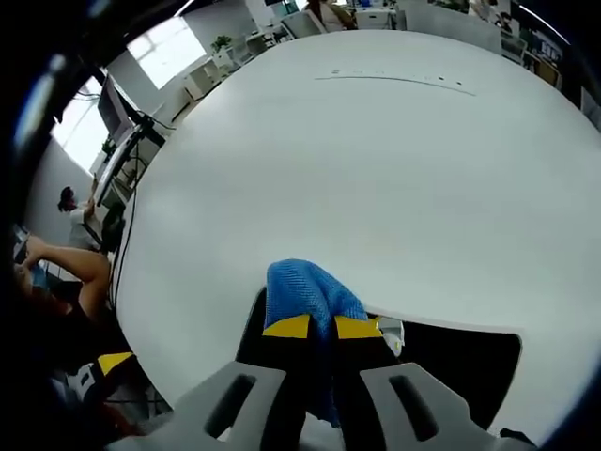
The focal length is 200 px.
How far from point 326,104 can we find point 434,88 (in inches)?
7.45

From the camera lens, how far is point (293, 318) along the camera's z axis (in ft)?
0.318

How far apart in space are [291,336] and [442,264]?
120 mm

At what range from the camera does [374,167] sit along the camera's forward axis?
17.7 centimetres

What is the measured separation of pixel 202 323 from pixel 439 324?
20.9cm

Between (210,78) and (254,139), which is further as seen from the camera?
(210,78)

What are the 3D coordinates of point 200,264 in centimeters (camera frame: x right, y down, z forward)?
(-11.9, 4.0, 18.9)

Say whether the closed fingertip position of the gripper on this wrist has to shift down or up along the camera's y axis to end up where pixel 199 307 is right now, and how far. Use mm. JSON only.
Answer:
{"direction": "down", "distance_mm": 27}

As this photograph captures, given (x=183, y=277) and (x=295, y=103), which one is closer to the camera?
(x=183, y=277)

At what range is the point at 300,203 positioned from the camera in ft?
0.601

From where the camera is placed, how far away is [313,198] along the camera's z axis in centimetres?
18.1

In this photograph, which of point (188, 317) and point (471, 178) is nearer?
point (471, 178)

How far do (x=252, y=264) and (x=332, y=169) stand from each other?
0.391ft

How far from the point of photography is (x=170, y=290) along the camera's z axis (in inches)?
7.48

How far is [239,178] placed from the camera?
225 mm

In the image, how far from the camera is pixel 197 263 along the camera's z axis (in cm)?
19.1

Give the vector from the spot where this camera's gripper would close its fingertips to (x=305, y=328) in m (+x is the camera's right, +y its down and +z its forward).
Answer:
(-0.013, -0.006, -0.039)

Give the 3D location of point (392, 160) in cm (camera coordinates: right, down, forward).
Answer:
(8.1, -6.7, 17.6)

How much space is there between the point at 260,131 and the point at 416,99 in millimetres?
235

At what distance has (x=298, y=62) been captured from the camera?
379 millimetres

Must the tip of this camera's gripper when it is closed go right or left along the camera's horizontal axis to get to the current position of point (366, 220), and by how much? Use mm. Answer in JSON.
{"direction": "right", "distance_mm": 36}

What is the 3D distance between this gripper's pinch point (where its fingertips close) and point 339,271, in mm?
31

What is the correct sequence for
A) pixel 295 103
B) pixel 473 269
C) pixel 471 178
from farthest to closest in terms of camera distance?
pixel 295 103, pixel 471 178, pixel 473 269

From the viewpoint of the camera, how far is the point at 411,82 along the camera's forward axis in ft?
0.761

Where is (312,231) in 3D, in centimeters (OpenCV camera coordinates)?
(0.2, 0.3, 16.8)

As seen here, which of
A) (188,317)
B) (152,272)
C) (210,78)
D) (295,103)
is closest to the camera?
(188,317)

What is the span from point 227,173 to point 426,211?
23.3 cm
